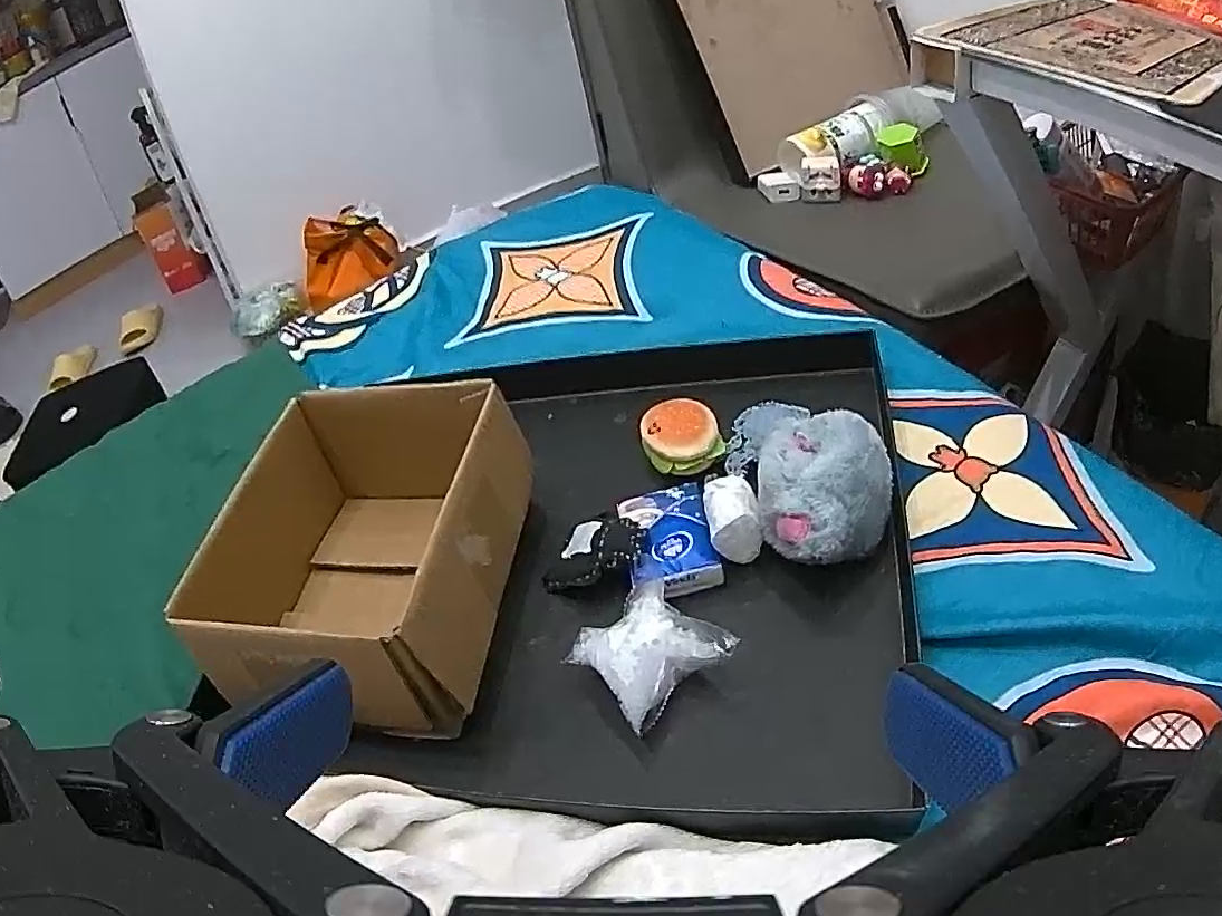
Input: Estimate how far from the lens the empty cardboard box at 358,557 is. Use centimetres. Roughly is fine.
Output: Depth: 54 cm.
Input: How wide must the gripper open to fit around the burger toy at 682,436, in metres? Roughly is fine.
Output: My estimate is 0.05 m.
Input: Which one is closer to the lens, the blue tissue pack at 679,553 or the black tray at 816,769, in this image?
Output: The nearer one is the black tray.
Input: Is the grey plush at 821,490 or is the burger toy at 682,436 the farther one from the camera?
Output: The burger toy lies farther out.
